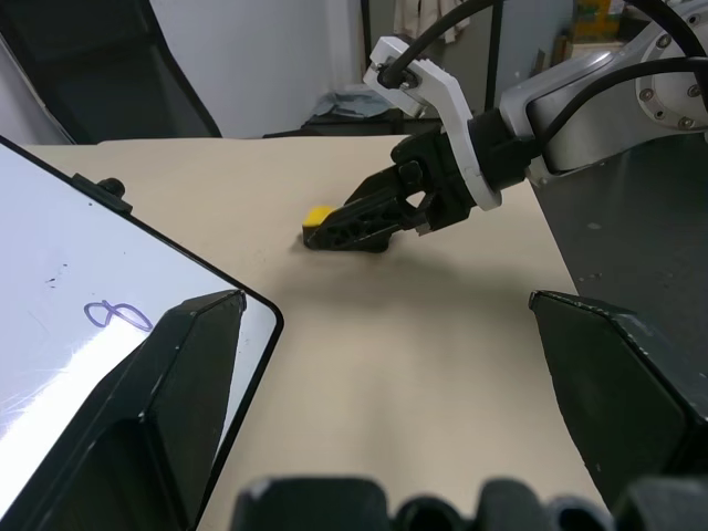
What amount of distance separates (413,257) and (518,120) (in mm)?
127

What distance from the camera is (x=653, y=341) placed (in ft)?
0.226

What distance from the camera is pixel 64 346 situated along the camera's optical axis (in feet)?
0.542

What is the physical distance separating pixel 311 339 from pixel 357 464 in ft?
0.281

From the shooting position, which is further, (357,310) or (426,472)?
(357,310)

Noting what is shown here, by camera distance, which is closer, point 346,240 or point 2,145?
point 2,145

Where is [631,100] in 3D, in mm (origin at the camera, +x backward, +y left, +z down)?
(-211, -136, -82)

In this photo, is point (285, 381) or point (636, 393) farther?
point (285, 381)

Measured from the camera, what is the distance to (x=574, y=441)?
0.083m

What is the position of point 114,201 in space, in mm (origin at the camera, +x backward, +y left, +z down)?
(-221, 122, -34)

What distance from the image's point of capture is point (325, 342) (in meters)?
0.263

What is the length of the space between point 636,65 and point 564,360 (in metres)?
0.178

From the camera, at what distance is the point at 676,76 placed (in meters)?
0.196

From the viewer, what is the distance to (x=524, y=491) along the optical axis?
0.175 ft

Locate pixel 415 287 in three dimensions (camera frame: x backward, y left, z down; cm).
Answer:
(-30.0, -4.2, 1.3)

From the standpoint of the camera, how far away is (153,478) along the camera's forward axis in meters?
0.062

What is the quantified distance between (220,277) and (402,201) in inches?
4.77

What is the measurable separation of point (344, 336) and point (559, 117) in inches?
6.71

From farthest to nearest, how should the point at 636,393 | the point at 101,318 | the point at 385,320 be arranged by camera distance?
the point at 385,320, the point at 101,318, the point at 636,393

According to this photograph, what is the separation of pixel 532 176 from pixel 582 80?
0.184 feet

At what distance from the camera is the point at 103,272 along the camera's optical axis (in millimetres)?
196

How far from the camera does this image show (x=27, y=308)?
165mm

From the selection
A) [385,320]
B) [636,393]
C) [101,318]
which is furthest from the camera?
[385,320]
